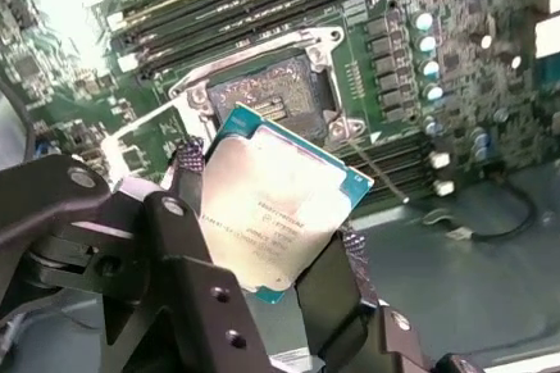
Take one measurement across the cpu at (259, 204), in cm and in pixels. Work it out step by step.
Physical size ≈ 4.2 cm
Edges: (202, 169), (325, 244)
Size in pixels = √((325 − 202)² + (244 − 169)²) = 144 px
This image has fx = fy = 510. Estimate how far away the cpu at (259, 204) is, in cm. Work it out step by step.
Distance from the camera = focal length × physical size ÷ size in pixels = 510 × 4.2 ÷ 144 = 14.9 cm
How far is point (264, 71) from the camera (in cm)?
28.4
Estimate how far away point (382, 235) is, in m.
0.33
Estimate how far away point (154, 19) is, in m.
0.27
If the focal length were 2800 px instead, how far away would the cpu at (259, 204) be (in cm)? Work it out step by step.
Distance from the camera = focal length × physical size ÷ size in pixels = 2800 × 4.2 ÷ 144 = 81.7 cm
